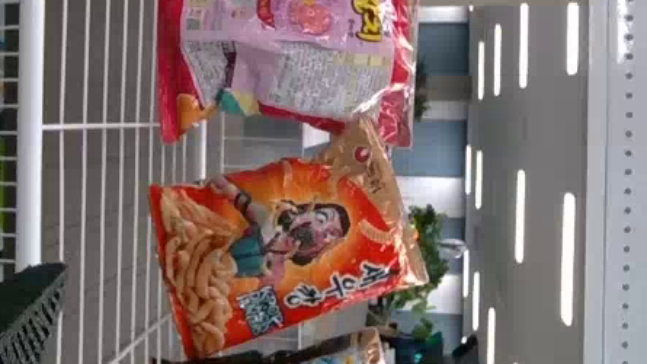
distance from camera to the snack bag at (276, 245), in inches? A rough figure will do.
Somewhere near 17 in.

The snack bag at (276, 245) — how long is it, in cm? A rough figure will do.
Roughly 20 cm.

